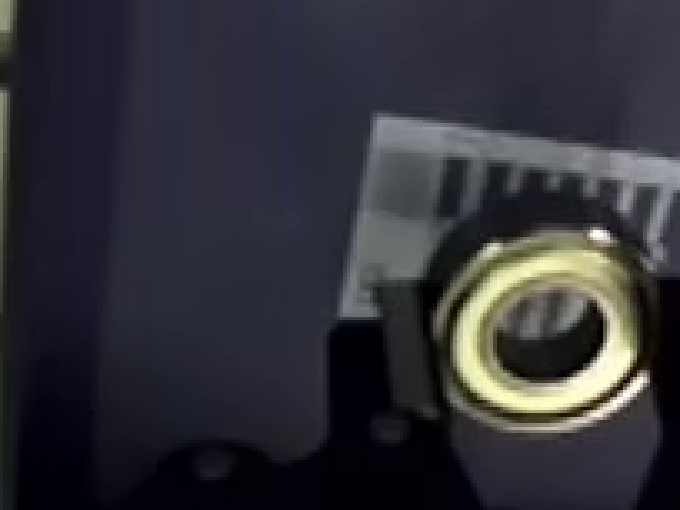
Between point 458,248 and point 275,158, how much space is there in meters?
0.03

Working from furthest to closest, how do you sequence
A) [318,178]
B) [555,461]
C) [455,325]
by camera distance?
[555,461], [318,178], [455,325]

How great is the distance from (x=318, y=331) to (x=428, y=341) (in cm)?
5.1

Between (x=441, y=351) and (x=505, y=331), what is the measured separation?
0.01 meters

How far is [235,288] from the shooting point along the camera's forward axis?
20.2cm

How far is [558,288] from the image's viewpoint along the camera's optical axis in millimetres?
175

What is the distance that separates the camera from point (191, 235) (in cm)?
19.7

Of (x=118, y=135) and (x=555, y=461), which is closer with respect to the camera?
(x=118, y=135)

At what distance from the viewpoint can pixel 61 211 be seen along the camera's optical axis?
0.603ft

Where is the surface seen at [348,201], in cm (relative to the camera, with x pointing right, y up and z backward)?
(0.1, 0.8, -19.5)

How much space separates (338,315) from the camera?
0.672 feet

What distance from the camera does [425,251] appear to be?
0.20 meters

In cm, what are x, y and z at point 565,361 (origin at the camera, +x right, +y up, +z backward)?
(3.2, -1.5, -17.8)

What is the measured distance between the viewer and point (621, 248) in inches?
6.79

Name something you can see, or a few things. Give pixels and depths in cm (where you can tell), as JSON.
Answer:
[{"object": "small striped label", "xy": [468, 168], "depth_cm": 19.3}, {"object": "metal ring bearing", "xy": [551, 331]}]

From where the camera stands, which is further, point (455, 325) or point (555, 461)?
point (555, 461)

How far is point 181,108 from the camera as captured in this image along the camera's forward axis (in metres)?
0.19

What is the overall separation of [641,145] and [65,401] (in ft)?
0.33
